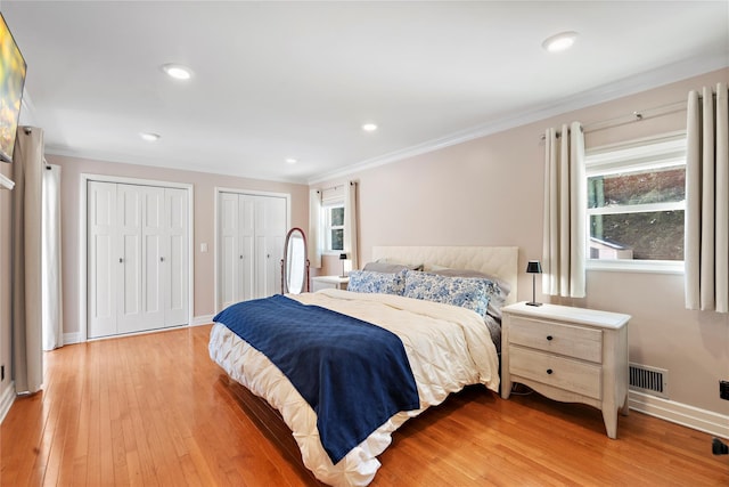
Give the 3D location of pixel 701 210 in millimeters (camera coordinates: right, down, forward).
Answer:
(2114, -207, 2145)

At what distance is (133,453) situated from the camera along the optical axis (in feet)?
6.48

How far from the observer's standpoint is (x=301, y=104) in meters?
2.82

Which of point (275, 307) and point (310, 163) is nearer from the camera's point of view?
point (275, 307)

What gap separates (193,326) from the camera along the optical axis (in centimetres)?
490

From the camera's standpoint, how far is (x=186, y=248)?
488 cm

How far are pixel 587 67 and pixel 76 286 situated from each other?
5.59 m

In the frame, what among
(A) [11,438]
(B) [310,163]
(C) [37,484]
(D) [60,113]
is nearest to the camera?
(C) [37,484]

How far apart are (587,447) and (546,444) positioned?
22 cm

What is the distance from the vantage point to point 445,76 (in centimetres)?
239

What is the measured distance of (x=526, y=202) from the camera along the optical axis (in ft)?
10.1

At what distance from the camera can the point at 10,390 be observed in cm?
263

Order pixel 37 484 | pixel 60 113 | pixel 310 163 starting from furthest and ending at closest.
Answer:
pixel 310 163 > pixel 60 113 > pixel 37 484

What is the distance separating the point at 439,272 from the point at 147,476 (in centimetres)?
263

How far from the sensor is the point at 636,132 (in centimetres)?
247

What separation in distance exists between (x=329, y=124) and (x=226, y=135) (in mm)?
1149

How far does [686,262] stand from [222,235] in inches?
205

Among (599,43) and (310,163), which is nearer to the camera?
(599,43)

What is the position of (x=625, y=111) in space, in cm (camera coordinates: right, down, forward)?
(194, -98, 253)

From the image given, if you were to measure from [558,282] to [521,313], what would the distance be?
513 millimetres

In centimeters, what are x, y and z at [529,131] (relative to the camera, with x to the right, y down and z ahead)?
(148, -100, 306)

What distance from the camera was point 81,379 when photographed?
3045 mm

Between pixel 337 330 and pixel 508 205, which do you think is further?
pixel 508 205
